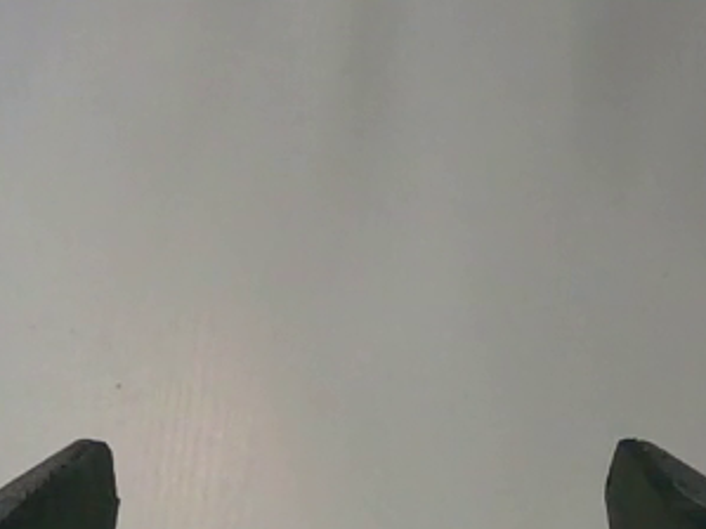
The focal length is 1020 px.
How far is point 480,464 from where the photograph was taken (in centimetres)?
35.5

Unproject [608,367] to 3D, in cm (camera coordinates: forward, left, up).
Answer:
(35.3, -8.9, -3.6)

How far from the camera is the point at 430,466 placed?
0.361m

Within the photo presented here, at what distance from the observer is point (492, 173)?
1.324 ft

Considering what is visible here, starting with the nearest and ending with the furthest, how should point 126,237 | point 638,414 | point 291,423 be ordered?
point 638,414 → point 291,423 → point 126,237

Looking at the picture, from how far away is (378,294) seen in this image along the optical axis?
0.399m

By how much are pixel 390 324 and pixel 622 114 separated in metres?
0.120

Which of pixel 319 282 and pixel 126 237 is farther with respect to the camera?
pixel 126 237

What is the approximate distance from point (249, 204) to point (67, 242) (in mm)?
93

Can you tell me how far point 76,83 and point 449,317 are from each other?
24.3cm

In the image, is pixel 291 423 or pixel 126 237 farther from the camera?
pixel 126 237

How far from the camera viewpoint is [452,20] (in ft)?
1.454

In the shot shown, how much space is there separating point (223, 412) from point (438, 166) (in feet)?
0.429

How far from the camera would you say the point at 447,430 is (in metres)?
0.364

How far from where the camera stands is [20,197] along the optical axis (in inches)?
19.53

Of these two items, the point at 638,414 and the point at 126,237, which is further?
the point at 126,237

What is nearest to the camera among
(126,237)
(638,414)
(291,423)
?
(638,414)

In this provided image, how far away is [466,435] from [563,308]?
58mm

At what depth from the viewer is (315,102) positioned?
17.77 inches

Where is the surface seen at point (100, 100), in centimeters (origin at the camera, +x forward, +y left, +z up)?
(50.3, 12.2, 7.9)

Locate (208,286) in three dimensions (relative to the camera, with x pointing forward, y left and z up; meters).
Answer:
(0.431, 0.060, -0.010)

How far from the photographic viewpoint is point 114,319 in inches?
17.41

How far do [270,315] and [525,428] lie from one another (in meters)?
0.117
